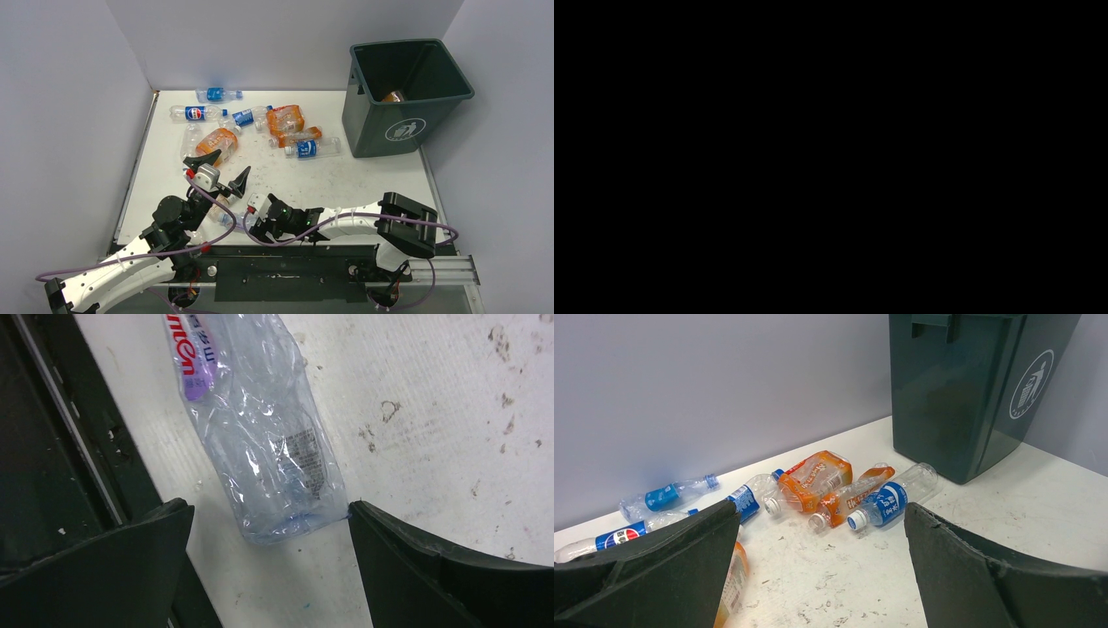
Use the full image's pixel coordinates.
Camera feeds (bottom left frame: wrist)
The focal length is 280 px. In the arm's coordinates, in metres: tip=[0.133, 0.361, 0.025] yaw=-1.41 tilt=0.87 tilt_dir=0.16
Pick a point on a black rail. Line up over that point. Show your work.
Black rail: pixel (59, 444)
Spot straight below the gripper: (269, 504)
Offset right in the picture: about -0.125 m
Offset up in the picture: about 0.033 m
Picture right, in the arm's axes = (cos(yaw), sin(yaw)) = (cos(-1.41), sin(-1.41)) = (0.160, -0.987)
Picture up, in the arm's axes = (-sin(yaw), cos(yaw)) = (0.987, 0.160)
Move = offset right * picture right + offset up * picture up = -0.125 * (0.160, -0.987) + 0.033 * (0.987, 0.160) = (0.013, 0.129) m
Target = tip + move = (0.133, 0.361) + (0.013, 0.129) = (0.146, 0.490) m
Distance to move = sqrt(0.013^2 + 0.129^2) = 0.130 m
Lined up already (within 0.02 m)? 0.130 >= 0.02, so no
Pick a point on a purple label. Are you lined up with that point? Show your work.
Purple label: pixel (198, 370)
Spot straight below the gripper: (269, 504)
Offset right in the picture: about -0.036 m
Offset up in the picture: about 0.070 m
Picture right, in the arm's axes = (cos(yaw), sin(yaw)) = (cos(-1.41), sin(-1.41)) = (0.160, -0.987)
Picture up, in the arm's axes = (-sin(yaw), cos(yaw)) = (0.987, 0.160)
Move = offset right * picture right + offset up * picture up = -0.036 * (0.160, -0.987) + 0.070 * (0.987, 0.160) = (0.063, 0.047) m
Target = tip + move = (0.133, 0.361) + (0.063, 0.047) = (0.196, 0.408) m
Distance to move = sqrt(0.063^2 + 0.047^2) = 0.079 m
Lined up (within 0.02 m)? 0.079 >= 0.02, so no
